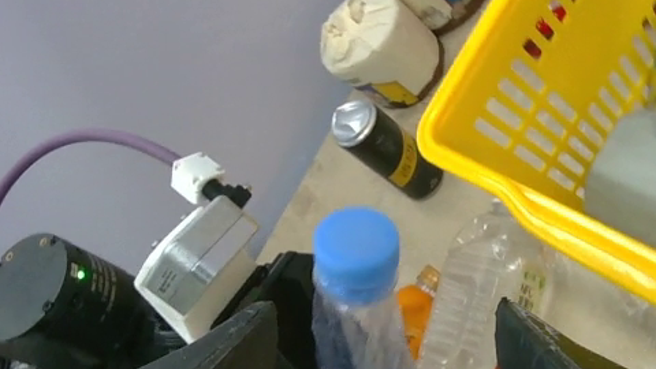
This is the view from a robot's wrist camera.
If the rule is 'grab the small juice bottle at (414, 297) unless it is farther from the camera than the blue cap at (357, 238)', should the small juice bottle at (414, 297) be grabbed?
No
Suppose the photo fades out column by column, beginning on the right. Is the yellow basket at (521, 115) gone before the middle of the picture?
Yes
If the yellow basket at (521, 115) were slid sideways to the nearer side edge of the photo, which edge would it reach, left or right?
Right
